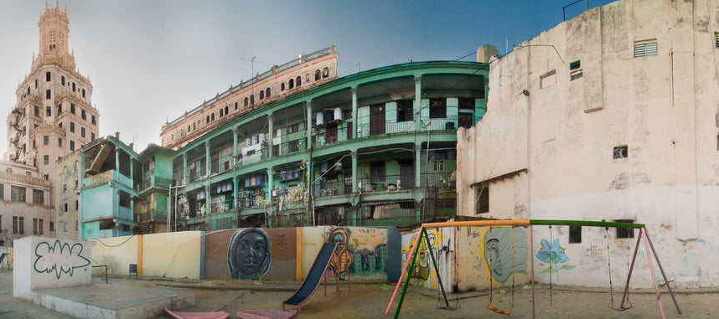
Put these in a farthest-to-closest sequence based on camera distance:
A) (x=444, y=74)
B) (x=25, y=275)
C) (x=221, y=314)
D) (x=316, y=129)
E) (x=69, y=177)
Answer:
(x=69, y=177), (x=316, y=129), (x=444, y=74), (x=25, y=275), (x=221, y=314)

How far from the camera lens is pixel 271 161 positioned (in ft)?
92.5

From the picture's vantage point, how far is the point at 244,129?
32.7m

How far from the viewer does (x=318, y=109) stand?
2866 centimetres

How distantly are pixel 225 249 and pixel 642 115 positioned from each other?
1628cm

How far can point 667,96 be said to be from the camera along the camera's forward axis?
44.0ft

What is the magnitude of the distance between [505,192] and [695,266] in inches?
257

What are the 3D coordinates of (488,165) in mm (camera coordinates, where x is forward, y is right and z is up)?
(18457, 5776, -270)

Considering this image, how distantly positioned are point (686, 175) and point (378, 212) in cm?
1463

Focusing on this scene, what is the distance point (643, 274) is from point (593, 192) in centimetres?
291

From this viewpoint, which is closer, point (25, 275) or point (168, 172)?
point (25, 275)

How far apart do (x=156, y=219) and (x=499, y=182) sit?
104ft

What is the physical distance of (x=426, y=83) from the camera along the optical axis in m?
24.9

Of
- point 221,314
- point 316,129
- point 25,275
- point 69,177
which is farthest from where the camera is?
point 69,177

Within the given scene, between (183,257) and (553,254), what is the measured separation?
15.0 meters

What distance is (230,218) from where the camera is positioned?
30547 millimetres

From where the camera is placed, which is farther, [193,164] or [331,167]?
[193,164]

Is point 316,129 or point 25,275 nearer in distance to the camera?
point 25,275

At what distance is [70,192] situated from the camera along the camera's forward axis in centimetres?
4938

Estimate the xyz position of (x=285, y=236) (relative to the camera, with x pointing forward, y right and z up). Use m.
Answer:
(16.57, -3.00, -3.13)

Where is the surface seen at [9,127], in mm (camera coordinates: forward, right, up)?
(70921, -60101, 5439)

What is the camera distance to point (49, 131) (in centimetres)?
5934

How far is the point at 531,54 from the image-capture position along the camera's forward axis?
16.7 metres
